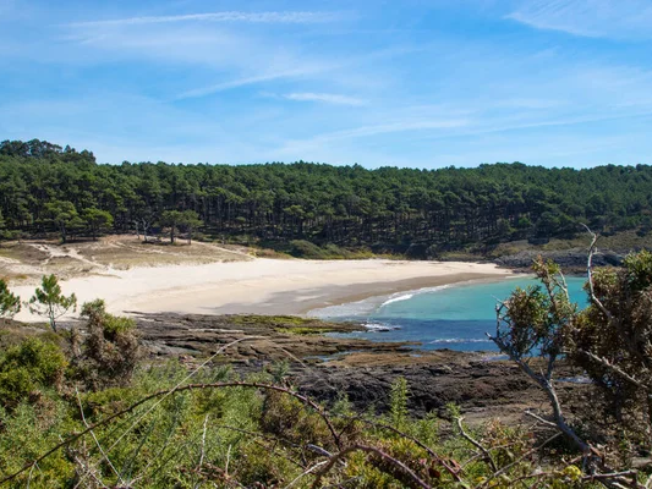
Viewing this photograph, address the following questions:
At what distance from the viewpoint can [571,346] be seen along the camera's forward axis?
858 centimetres

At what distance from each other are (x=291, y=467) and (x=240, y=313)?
32.8 m

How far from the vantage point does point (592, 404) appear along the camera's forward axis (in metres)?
9.05

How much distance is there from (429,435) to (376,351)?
1915cm

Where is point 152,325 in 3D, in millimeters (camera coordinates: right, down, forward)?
(-10063, 4715, 30034)

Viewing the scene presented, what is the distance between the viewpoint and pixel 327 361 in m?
24.4

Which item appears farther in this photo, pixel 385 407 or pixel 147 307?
pixel 147 307

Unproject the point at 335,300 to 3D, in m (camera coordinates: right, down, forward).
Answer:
(0.81, 4.67, 43.70)

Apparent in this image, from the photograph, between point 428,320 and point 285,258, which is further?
point 285,258

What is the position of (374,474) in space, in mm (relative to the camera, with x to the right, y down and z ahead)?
(237, 1120, 2535)

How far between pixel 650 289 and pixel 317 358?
61.8ft

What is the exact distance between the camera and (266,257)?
68198 millimetres

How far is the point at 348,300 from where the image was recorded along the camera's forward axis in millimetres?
44096

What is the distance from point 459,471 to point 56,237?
73.7 m

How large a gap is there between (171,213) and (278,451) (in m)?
68.0

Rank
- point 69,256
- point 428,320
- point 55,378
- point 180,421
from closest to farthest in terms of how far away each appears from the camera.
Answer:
1. point 180,421
2. point 55,378
3. point 428,320
4. point 69,256

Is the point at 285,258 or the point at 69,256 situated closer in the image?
the point at 69,256

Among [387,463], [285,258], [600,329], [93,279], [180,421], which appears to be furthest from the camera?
[285,258]

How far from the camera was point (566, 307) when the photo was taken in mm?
8593

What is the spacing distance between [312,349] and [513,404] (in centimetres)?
1127

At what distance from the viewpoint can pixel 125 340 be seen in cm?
1344

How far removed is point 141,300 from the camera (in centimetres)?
3867

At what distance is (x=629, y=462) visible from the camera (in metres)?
2.43
